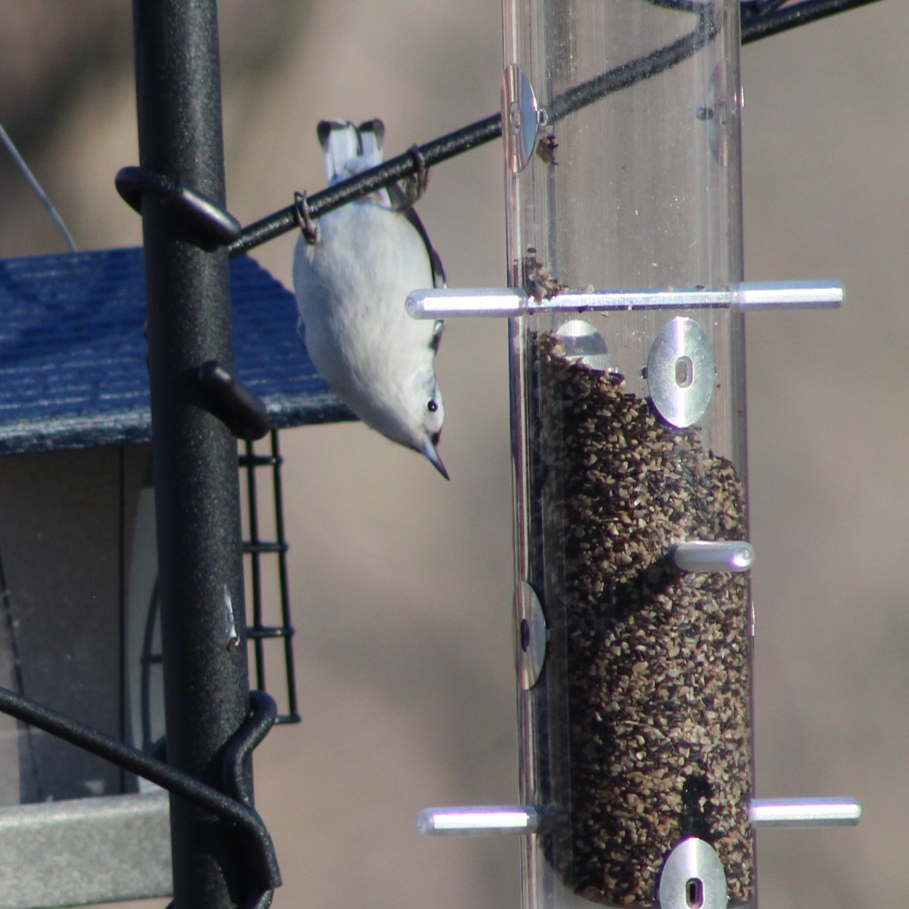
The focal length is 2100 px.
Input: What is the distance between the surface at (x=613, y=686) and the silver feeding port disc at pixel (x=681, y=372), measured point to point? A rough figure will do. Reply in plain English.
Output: The segment joining the surface at (x=613, y=686) and the silver feeding port disc at pixel (x=681, y=372) has a length of 0.10 m.
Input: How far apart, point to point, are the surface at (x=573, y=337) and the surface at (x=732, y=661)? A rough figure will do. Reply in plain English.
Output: The surface at (x=573, y=337) and the surface at (x=732, y=661) sit about 0.11 m from each other.
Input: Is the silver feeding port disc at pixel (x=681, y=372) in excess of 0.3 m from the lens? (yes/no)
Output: Yes.
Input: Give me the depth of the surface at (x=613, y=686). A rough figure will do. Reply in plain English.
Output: The surface at (x=613, y=686) lies at roughly 0.65 m from the camera.
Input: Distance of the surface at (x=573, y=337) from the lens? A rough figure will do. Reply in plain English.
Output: The z-distance from the camera to the surface at (x=573, y=337) is 0.67 m.
